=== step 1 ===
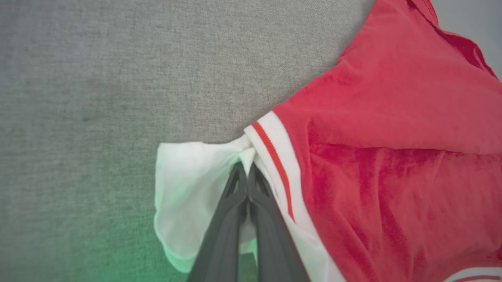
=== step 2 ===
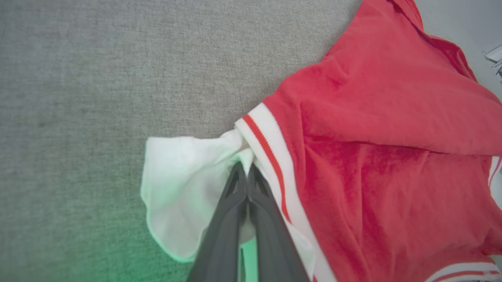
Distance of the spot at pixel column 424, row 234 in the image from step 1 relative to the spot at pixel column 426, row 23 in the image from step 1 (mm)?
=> Estimated: 246 mm.
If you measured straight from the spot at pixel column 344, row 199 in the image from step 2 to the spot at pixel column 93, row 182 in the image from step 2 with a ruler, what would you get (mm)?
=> Around 140 mm, point to point.
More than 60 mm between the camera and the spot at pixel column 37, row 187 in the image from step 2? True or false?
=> True.
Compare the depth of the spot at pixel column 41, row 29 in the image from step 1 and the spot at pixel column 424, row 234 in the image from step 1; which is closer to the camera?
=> The spot at pixel column 41, row 29 in the image from step 1 is the nearer one.
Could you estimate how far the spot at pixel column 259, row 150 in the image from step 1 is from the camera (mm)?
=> The spot at pixel column 259, row 150 in the image from step 1 sits about 105 mm away.
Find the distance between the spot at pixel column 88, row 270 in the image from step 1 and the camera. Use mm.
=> 81 mm.
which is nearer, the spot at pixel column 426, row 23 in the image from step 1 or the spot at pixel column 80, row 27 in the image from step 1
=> It looks like the spot at pixel column 80, row 27 in the image from step 1 is nearer.
